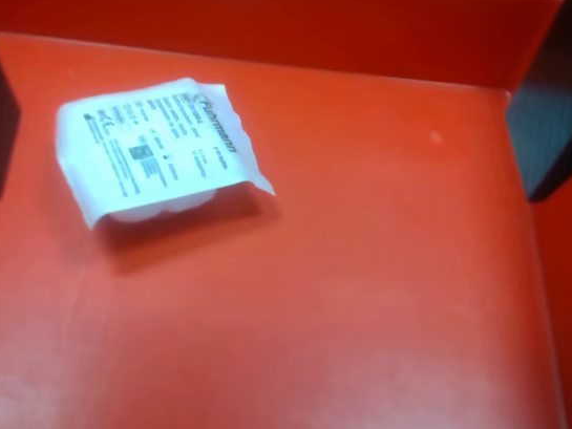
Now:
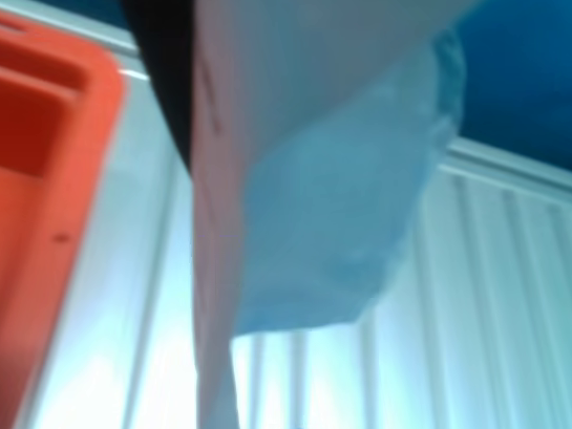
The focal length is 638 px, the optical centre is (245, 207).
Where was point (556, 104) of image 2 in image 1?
out of view
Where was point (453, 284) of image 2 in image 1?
out of view
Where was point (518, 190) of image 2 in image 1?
out of view
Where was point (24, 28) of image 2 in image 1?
out of view
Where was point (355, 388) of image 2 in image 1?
out of view
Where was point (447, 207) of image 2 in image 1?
out of view
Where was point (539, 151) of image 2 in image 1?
out of view
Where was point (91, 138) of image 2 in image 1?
out of view
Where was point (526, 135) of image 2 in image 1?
out of view
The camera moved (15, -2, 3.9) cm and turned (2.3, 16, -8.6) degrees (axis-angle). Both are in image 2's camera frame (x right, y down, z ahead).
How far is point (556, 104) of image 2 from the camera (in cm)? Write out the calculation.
Same point in image 1: out of view, so can't triangulate
Estimated depth ≈ 51.7 cm
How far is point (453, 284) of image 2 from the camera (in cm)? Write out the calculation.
Same point in image 1: out of view, so can't triangulate
Estimated depth ≈ 39.5 cm
